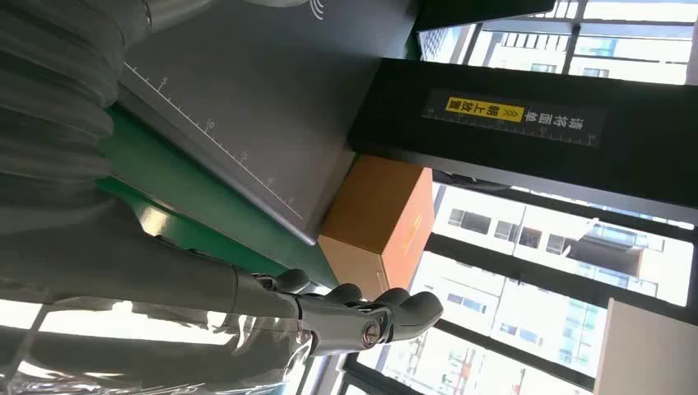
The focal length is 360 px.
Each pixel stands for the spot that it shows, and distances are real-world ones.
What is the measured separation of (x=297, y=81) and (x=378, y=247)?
10.13 inches

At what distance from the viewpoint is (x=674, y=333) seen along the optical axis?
2.076m

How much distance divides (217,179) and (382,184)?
28.9 cm

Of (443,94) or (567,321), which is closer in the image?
(443,94)

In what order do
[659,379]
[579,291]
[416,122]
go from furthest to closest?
[579,291] → [659,379] → [416,122]

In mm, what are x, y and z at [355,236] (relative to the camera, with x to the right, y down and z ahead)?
(11, 51, 526)

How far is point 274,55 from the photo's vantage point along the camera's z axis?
33.1 cm

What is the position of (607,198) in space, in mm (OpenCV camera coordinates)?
(285, -4, 385)

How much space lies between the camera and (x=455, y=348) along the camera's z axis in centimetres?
300.8

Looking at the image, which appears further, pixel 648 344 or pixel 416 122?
pixel 648 344

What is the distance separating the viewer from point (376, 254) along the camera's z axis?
509 mm

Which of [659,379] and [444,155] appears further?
[659,379]

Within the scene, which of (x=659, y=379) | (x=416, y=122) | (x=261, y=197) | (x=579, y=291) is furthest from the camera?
(x=579, y=291)

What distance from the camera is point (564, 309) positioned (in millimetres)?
2956

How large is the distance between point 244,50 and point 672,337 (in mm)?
2826

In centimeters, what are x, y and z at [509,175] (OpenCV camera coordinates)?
(19.3, -3.1, 42.2)

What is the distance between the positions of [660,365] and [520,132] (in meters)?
2.452

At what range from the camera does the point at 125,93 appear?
0.742 ft

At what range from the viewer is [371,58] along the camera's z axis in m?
0.505

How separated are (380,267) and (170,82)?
0.385 meters

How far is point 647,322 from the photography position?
6.957 feet

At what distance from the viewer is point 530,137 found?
0.419 meters

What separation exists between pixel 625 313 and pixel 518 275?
1012 mm
